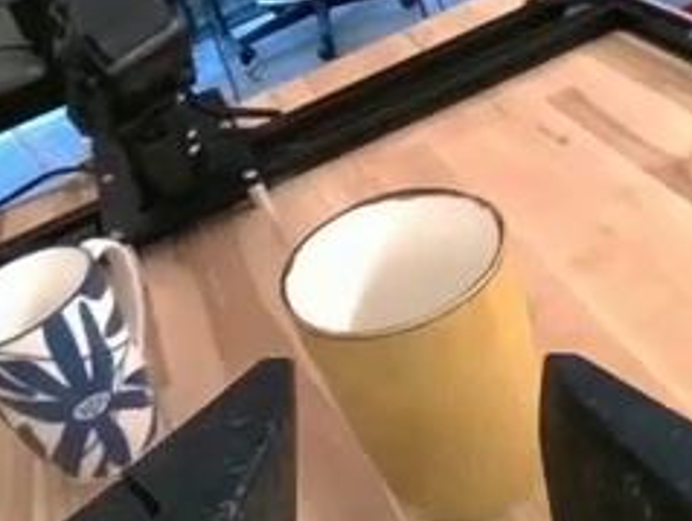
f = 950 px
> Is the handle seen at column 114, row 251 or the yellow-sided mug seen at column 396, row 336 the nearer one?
Comparing the handle seen at column 114, row 251 with the yellow-sided mug seen at column 396, row 336, the nearer to the camera is the yellow-sided mug.
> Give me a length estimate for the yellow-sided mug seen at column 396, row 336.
Physically, the yellow-sided mug seen at column 396, row 336 is about 14.2cm in length.
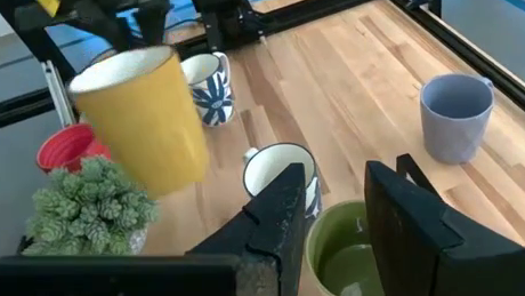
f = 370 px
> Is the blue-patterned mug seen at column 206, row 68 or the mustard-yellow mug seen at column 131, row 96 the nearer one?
Comparing the blue-patterned mug seen at column 206, row 68 with the mustard-yellow mug seen at column 131, row 96, the nearer to the camera is the mustard-yellow mug.
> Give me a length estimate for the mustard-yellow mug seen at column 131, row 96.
Physically, the mustard-yellow mug seen at column 131, row 96 is about 14.0cm in length.
